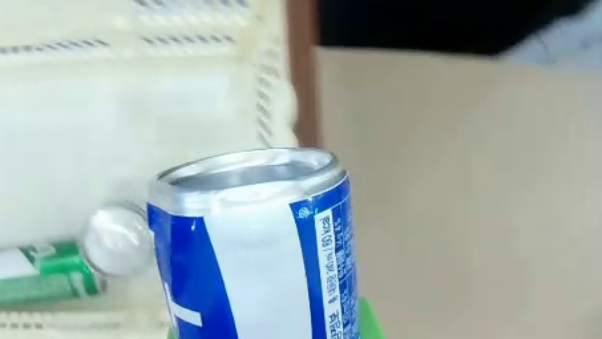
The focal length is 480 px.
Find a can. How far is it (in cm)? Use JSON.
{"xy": [251, 226], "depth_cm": 9.7}
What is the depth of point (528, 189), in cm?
49.1
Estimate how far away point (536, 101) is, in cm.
49.5
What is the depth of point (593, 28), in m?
1.541
